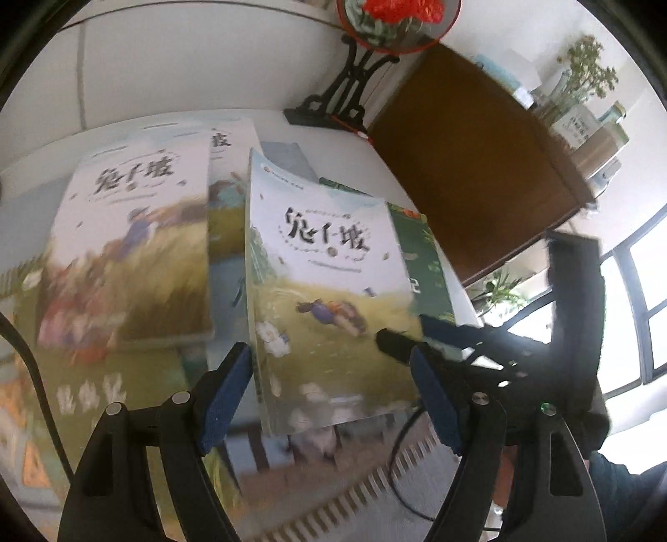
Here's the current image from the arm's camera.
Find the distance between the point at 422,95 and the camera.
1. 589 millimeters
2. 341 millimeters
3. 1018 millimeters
2

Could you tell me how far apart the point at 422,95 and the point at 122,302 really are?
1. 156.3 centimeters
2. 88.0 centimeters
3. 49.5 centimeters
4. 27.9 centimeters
3

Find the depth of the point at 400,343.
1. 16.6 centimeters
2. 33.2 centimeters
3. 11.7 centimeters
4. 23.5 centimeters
1

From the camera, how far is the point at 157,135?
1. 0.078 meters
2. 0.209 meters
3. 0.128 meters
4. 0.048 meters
2

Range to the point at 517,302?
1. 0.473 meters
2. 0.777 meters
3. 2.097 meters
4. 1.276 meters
4

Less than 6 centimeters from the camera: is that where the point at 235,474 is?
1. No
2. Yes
1

